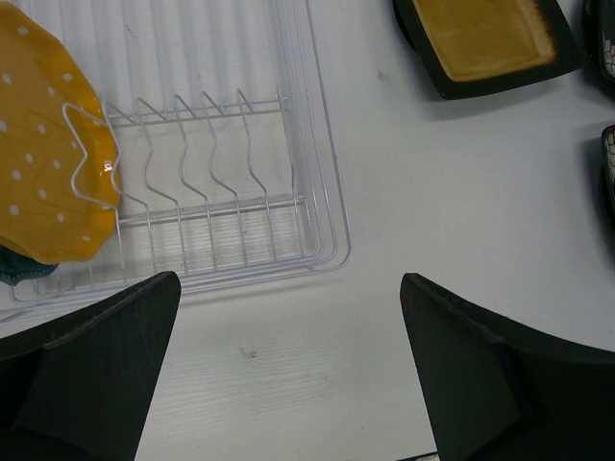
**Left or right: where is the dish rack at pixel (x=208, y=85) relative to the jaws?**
Left.

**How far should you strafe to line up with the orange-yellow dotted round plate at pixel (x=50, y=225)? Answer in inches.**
7.6 in left.

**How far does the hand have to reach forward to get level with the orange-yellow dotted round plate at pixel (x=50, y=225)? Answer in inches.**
4.3 in.

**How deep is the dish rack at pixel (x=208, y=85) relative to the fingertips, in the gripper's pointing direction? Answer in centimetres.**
31.5 cm.

